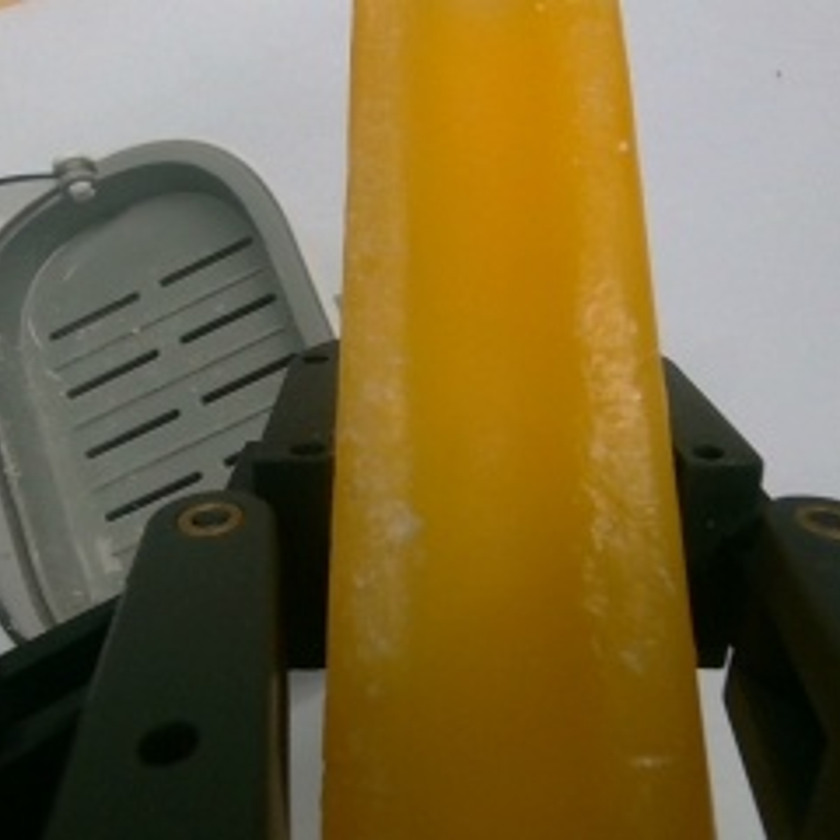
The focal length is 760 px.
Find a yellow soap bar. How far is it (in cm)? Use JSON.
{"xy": [512, 719], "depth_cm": 6.7}
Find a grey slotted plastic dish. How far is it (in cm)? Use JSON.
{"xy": [141, 306], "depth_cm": 18.7}
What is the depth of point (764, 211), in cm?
25.2
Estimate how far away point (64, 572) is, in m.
0.172
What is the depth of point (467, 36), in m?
0.086
